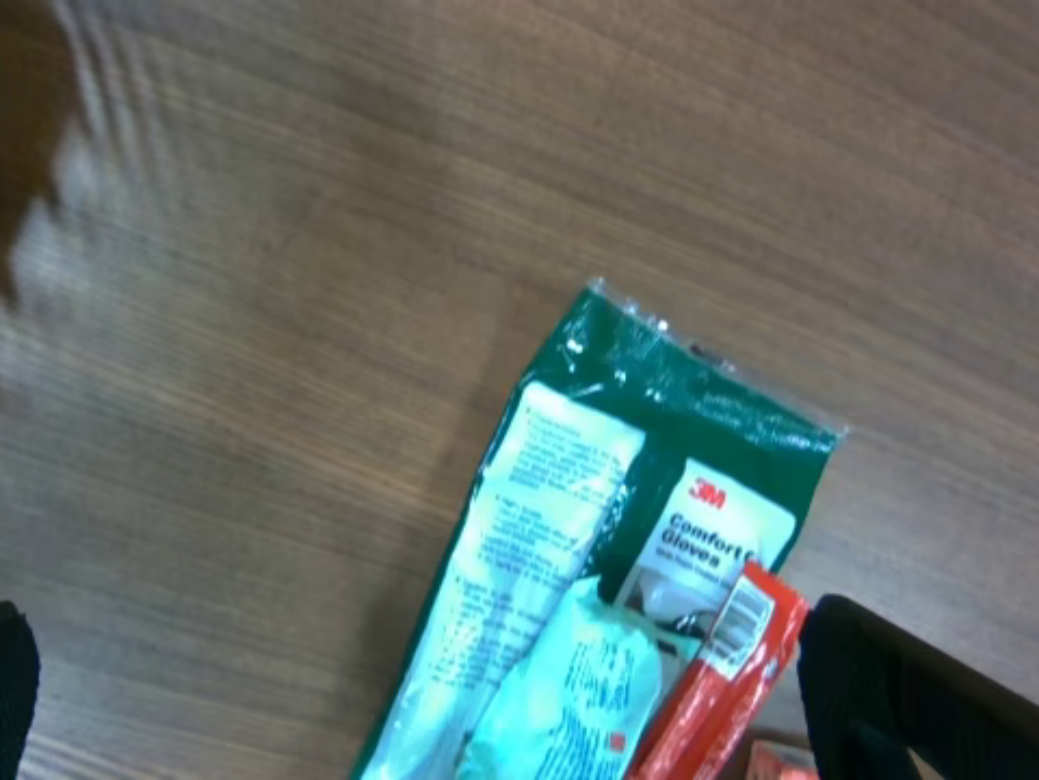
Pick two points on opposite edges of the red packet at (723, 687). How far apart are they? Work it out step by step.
Real span ≈ 2.8 cm
Opposite edges: (690, 668), (759, 709)
Apparent span = sqrt((759 - 690)^2 + (709 - 668)^2) = 80 px
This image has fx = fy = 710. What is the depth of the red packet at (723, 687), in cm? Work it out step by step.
Depth = focal length * real span / apparent span = 710 * 2.8 / 80 = 24.8 cm
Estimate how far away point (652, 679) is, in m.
0.242
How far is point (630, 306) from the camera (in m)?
0.289
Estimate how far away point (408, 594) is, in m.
0.274
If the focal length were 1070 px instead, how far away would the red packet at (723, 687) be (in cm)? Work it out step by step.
Depth = focal length * real span / apparent span = 1070 * 2.8 / 80 = 37.5 cm
